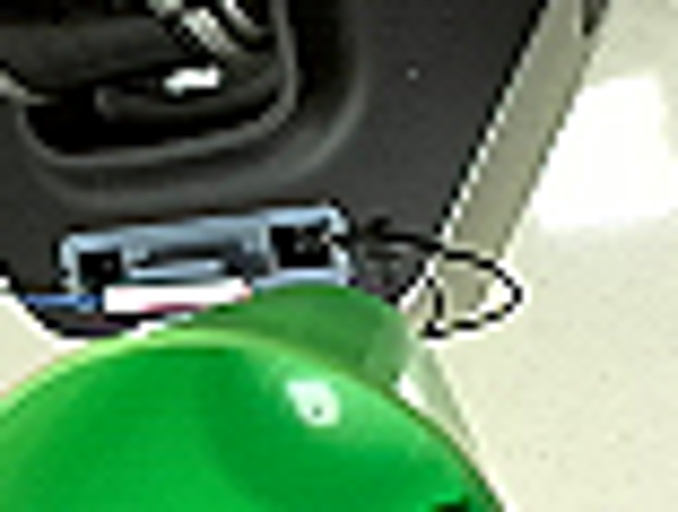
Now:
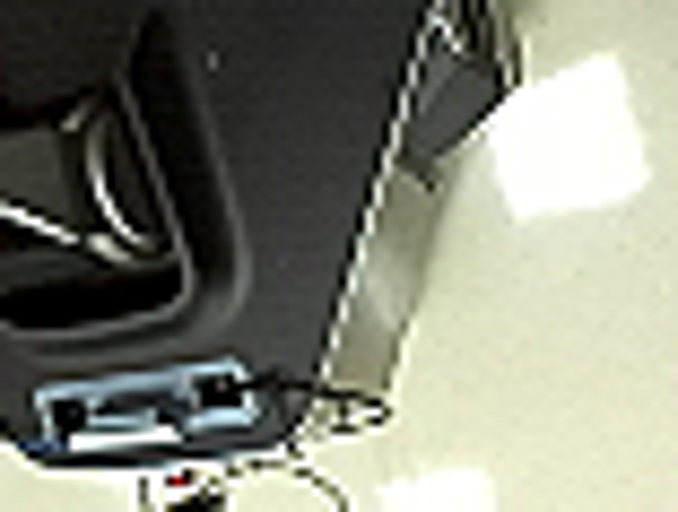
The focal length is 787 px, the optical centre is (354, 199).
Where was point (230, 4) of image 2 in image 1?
out of view
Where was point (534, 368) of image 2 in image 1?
[636, 314]
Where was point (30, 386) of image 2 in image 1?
[59, 232]
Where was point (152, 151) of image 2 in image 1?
out of view
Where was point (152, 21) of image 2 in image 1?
out of view
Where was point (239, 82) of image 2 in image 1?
out of view
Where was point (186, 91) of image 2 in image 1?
out of view
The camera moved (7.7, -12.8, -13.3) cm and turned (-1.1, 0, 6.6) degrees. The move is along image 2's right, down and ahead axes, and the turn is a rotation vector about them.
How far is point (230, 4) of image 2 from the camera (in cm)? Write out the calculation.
Same point in image 1: out of view, so can't triangulate
Estimated depth ≈ 55.8 cm
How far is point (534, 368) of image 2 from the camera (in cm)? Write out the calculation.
Same point in image 1: (636, 314)
Lens distortion: small
With the camera's turn undone = (636, 314) rotated by (1.1, 0, -6.6) degrees = (646, 266)
Parallax in x = 646 − 534 = 112 px
Pixels from centre = 646 − 354 = 292 px
Depth = (focal length × move right − pixels from centre × move ahead) ÷ parallax = (787 × 7.7 − 292 × (-13.3)) ÷ 112 = (6059.9 − (-3883.6)) ÷ 112 = 9943.5 ÷ 112 = 88.8 cm
